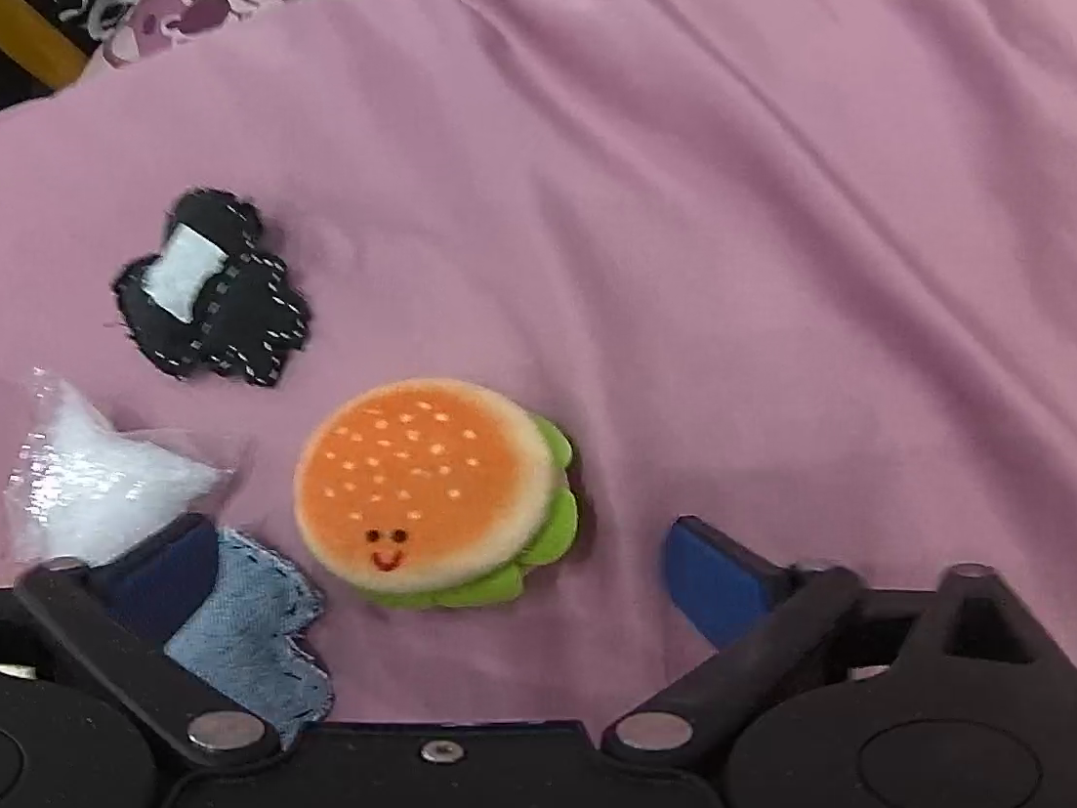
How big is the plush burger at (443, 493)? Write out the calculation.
True span ~ 5.8 cm
Edge pixels: (294, 498), (573, 490)
Span in pixels = sqrt((573 - 294)**2 + (498 - 490)**2) = 279 px
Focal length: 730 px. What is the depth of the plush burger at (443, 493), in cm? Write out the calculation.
Depth = focal length * true span / span in pixels = 730 * 5.8 / 279 = 15.2 cm
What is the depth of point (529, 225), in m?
0.178
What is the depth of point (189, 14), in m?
0.838
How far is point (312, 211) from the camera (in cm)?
20.8
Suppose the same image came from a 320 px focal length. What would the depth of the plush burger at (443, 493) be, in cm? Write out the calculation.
Depth = focal length * true span / span in pixels = 320 * 5.8 / 279 = 6.7 cm
